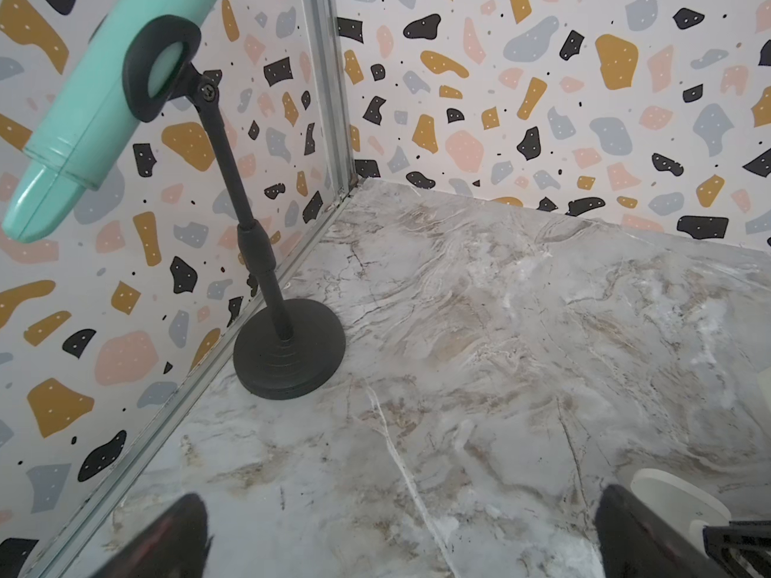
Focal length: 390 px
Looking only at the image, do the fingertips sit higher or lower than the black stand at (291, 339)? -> lower
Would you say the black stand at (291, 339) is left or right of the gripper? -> left
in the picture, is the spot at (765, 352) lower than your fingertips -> no
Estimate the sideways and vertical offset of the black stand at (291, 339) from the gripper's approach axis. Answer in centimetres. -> left: 11.1, down: 13.9
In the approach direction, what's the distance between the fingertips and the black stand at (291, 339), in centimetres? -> 27.4
